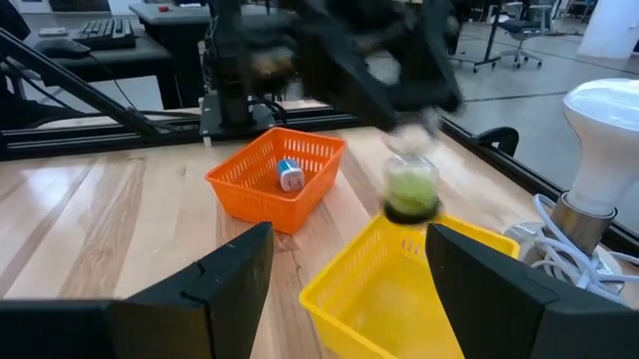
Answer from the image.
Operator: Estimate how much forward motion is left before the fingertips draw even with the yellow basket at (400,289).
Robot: 0.141 metres
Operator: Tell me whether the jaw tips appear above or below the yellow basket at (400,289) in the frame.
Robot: above
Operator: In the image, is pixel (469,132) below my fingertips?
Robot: no
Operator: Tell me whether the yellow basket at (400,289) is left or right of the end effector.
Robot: right
